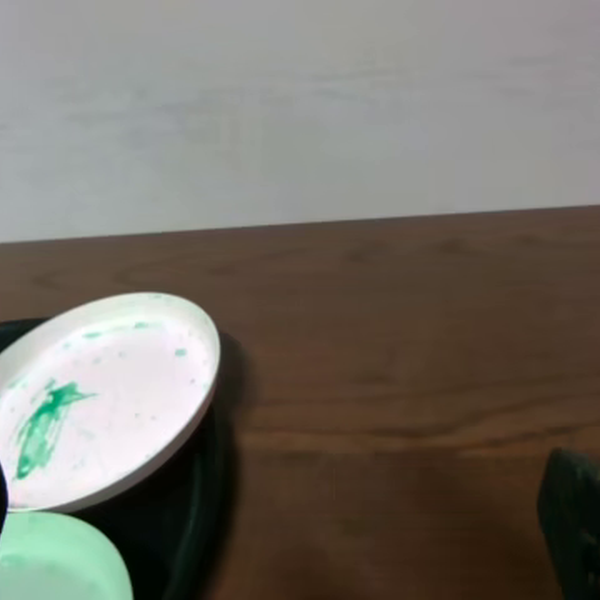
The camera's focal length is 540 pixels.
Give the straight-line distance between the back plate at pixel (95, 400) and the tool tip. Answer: Around 284 mm to the back plate at pixel (95, 400).
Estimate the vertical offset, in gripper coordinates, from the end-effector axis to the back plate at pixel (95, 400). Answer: The TCP, moving up or down in the gripper frame to center on the back plate at pixel (95, 400), needs to go 138 mm down.
